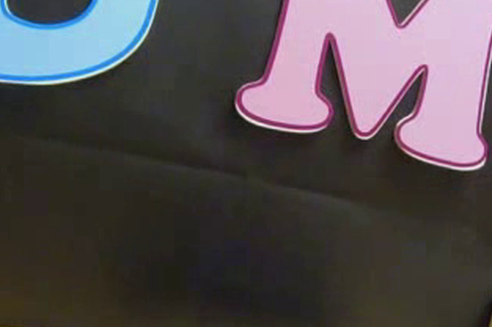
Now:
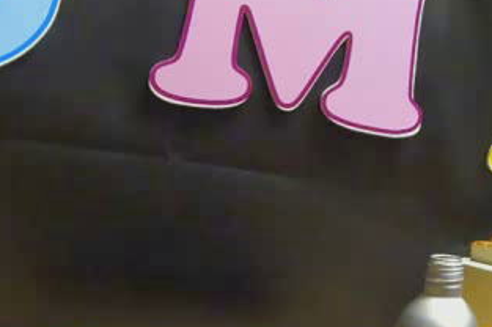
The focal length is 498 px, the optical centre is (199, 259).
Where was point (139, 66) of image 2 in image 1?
[226, 86]
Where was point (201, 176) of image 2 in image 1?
[278, 197]
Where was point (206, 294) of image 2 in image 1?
[272, 312]
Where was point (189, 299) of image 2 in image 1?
[255, 315]
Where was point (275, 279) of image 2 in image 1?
[339, 300]
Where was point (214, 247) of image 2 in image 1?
[284, 267]
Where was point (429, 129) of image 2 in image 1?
out of view
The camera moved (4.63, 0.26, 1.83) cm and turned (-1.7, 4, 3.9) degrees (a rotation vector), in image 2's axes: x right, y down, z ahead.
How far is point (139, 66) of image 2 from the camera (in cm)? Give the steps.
In image 1: (226, 86)
Lens distortion: too large to triangulate
Depth by eye ≈ 52.9 cm
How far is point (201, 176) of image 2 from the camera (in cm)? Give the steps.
In image 1: (278, 197)
Lens distortion: too large to triangulate
Depth by eye ≈ 59.2 cm
